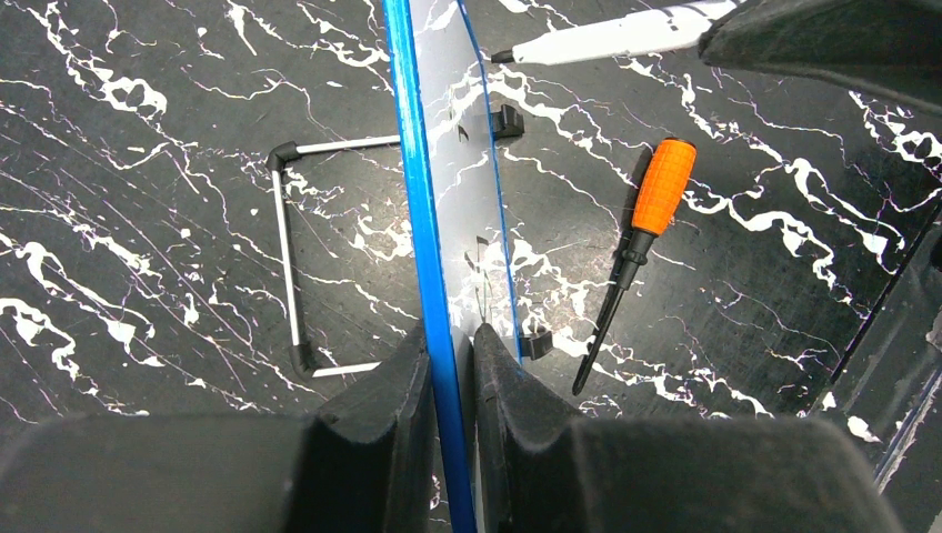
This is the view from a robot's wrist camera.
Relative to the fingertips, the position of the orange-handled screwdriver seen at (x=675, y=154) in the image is higher.
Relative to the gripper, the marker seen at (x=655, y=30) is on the right.
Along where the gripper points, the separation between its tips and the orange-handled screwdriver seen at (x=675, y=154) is 170 millimetres.
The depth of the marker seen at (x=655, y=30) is 115 millimetres.
